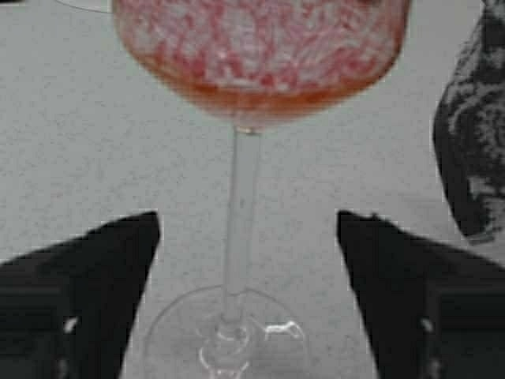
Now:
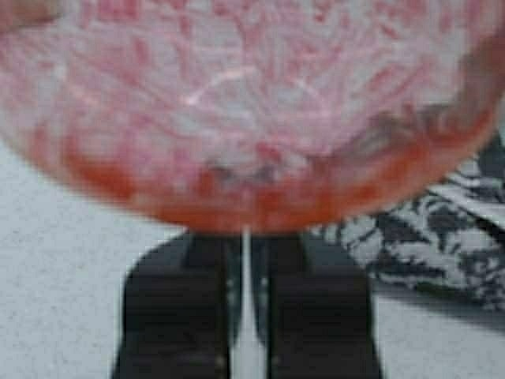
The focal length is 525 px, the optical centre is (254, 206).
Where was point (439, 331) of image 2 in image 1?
hidden
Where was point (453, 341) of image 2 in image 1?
hidden
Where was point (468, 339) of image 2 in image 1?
hidden
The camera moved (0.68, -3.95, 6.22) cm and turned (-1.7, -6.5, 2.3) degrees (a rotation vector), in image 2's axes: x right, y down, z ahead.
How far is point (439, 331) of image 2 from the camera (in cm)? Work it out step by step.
In image 1: hidden, so can't triangulate
Depth ≈ 20.5 cm
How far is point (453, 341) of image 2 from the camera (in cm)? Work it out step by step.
In image 1: hidden, so can't triangulate
Depth ≈ 20.1 cm
